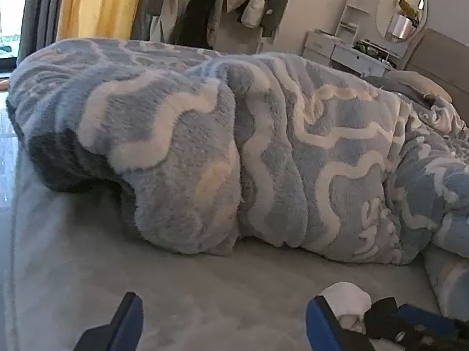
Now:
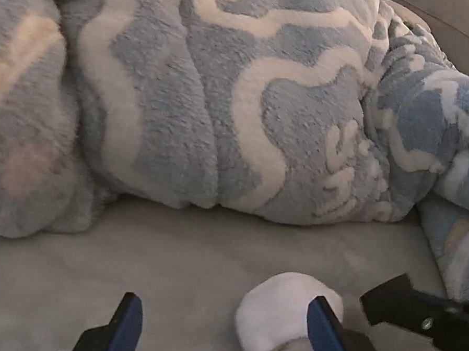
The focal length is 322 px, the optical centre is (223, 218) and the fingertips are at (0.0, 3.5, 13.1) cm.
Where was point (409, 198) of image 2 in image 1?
[415, 247]
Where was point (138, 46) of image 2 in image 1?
[275, 158]
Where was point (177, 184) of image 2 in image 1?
[286, 232]
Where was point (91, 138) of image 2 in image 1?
[246, 203]
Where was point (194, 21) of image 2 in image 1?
[294, 140]
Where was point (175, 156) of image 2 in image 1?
[290, 216]
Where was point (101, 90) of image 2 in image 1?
[255, 178]
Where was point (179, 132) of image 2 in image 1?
[292, 204]
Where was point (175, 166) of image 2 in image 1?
[289, 222]
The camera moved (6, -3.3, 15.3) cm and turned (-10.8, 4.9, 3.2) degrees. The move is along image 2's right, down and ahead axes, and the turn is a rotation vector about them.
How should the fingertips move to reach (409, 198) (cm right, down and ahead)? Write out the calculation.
Match in image 1: (415, 247)
Lens distortion: too large to triangulate
Depth by eye ≈ 28.9 cm
Right of the camera ≈ 19.0 cm
Down from the camera ≈ -2.0 cm
Offset = (right, down, depth) − fingertips = (19.0, -2.0, 28.9) − (0.0, 3.5, 13.1) = (19.0, -5.5, 15.8) cm
Between the fingers? no
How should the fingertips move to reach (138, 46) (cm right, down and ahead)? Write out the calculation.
Match in image 1: (275, 158)
Lens distortion: too large to triangulate
Depth by eye ≈ 13.6 cm
Right of the camera ≈ -4.1 cm
Down from the camera ≈ -8.4 cm
Offset = (right, down, depth) − fingertips = (-4.1, -8.4, 13.6) − (0.0, 3.5, 13.1) = (-4.1, -11.9, 0.5) cm
Between the fingers? no
